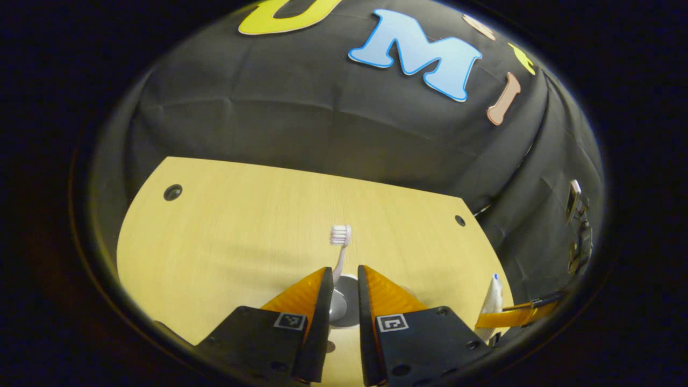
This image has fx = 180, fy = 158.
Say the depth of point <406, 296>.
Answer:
That's 3.4 inches.
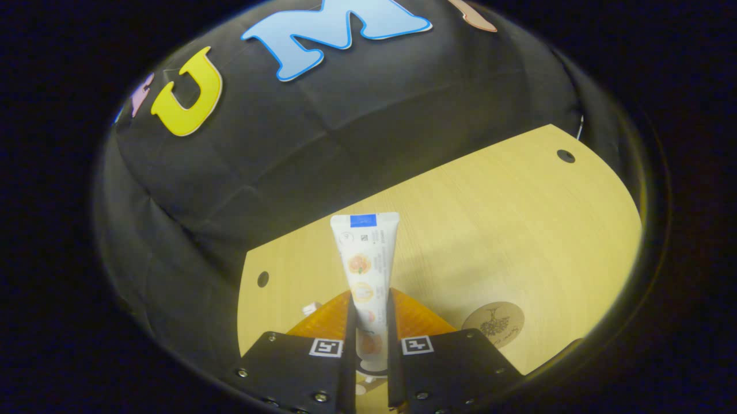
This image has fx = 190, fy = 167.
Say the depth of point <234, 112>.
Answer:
That's 10.5 inches.
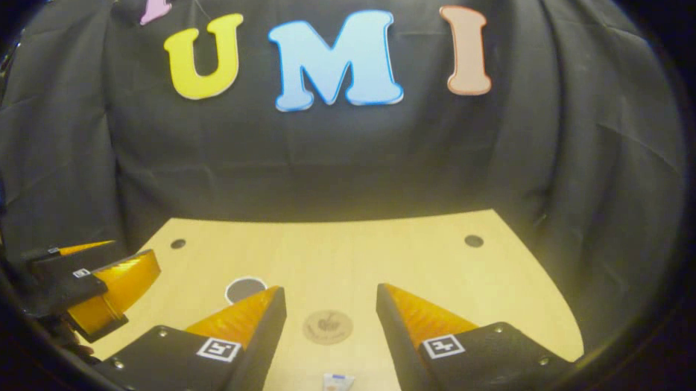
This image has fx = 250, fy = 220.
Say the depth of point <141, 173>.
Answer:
That's 27.0 inches.
